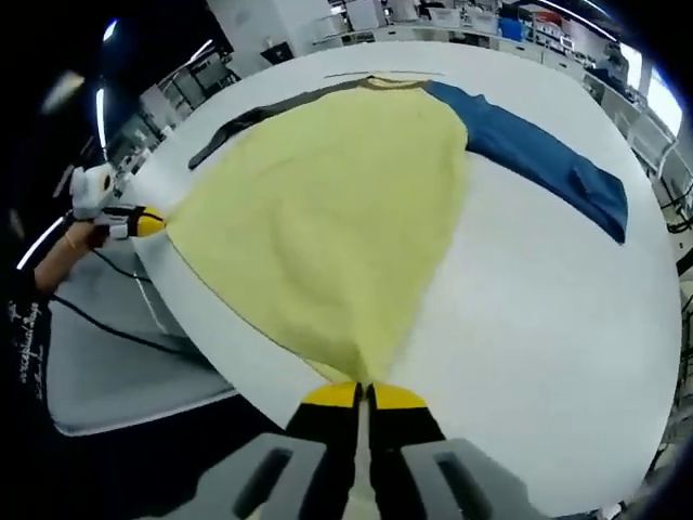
- viewer distance to point <212, 272> (mm): 194
- point <186, 313> camera range (mm): 185
- farther from camera (point <244, 372> vs point <221, 300>): point <221, 300>
- point <252, 402> to point <221, 300> straight line (mm): 95
- point <439, 278> z distance from camera (mm): 141
- point <511, 312> depth (mm): 120
- 3D distance between point <511, 312> and point <244, 372> (mm): 192
